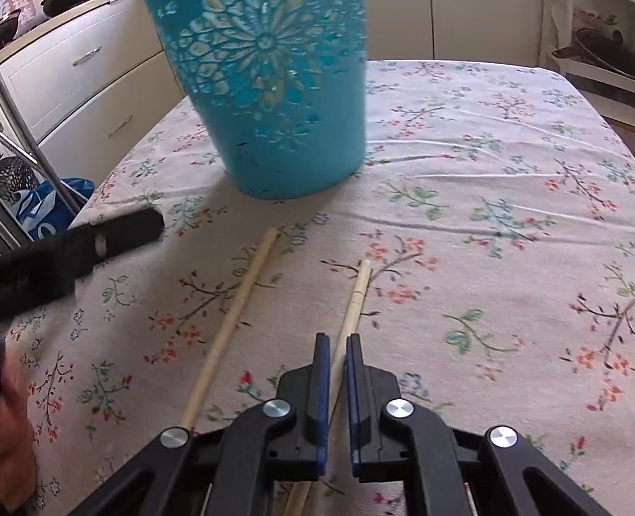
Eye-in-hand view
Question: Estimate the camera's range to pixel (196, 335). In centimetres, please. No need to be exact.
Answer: 15cm.

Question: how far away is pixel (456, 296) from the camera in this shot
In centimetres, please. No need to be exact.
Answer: 14cm.

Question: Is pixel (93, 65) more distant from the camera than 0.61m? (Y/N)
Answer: Y.

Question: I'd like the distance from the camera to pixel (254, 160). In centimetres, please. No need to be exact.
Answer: 18cm.

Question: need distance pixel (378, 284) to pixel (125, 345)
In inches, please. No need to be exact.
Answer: 5in.

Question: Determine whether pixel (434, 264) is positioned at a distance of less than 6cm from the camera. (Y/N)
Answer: N.

